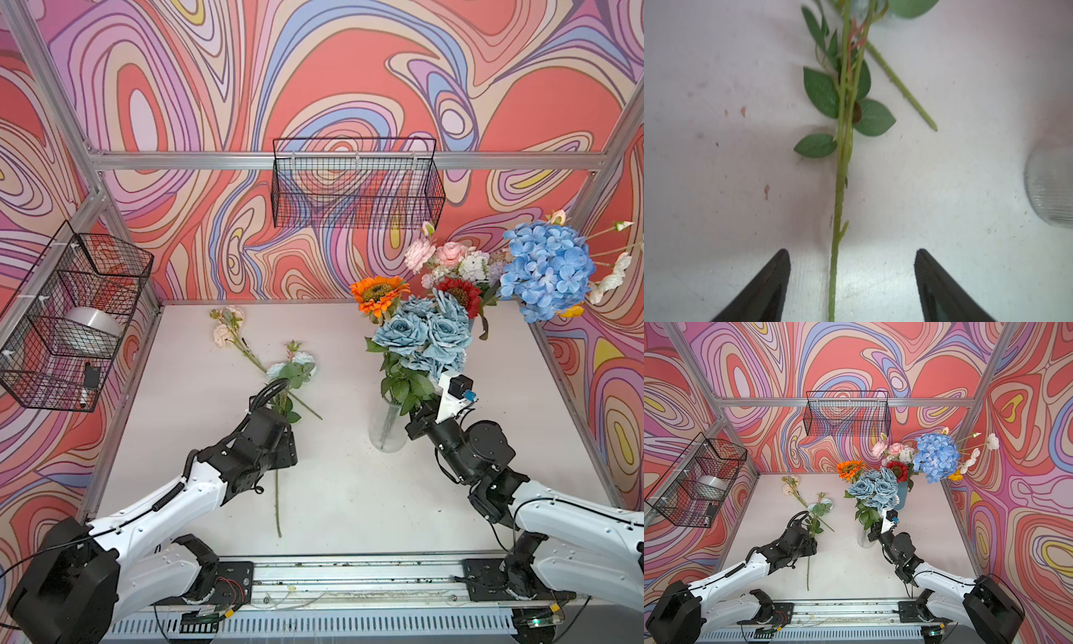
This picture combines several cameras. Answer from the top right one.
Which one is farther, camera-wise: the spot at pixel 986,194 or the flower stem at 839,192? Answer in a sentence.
Of the spot at pixel 986,194 and the flower stem at 839,192, the one farther from the camera is the spot at pixel 986,194.
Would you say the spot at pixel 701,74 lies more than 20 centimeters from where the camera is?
no
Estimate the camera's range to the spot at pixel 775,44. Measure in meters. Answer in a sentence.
Measured from the camera, the spot at pixel 775,44 is 0.154 meters away.
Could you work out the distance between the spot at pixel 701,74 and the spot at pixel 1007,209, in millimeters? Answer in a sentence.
The spot at pixel 1007,209 lies at a distance from the spot at pixel 701,74 of about 311 millimeters.
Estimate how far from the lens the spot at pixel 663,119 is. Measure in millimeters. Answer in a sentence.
In camera coordinates, the spot at pixel 663,119 has a depth of 127 millimeters.
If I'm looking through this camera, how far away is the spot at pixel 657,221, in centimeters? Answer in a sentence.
Measured from the camera, the spot at pixel 657,221 is 12.0 centimeters away.
